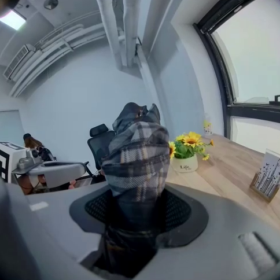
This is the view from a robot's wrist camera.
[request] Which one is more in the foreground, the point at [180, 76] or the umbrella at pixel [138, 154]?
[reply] The umbrella at pixel [138, 154]
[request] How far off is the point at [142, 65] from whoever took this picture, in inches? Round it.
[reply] Approximately 39 in
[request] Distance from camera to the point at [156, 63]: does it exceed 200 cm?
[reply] No
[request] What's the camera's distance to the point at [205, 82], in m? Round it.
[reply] Approximately 0.52 m
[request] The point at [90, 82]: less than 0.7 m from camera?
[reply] No
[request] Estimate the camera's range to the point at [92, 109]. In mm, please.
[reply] Approximately 1508 mm
